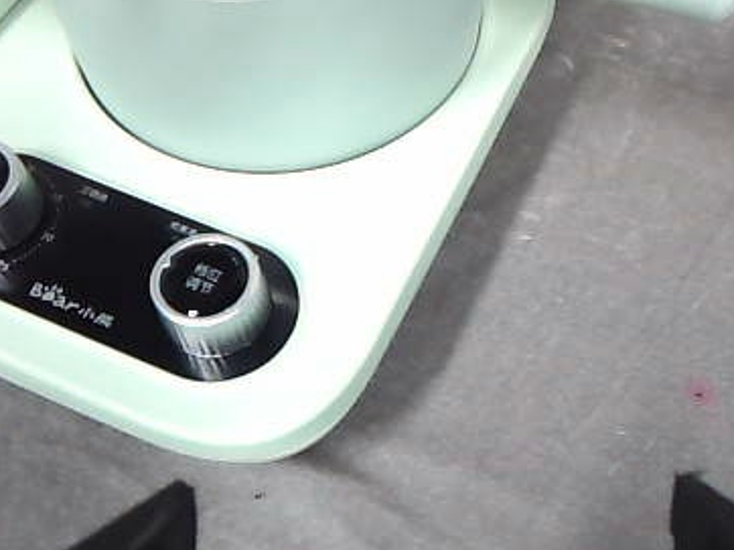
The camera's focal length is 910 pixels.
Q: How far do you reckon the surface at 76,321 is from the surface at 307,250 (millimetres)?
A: 75mm
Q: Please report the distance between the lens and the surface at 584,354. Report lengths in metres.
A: 0.342m
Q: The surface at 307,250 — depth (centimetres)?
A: 30.5cm
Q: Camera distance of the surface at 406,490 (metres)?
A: 0.319m
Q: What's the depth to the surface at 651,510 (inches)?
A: 12.2in
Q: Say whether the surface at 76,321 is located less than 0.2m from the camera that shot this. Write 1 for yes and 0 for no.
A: 0
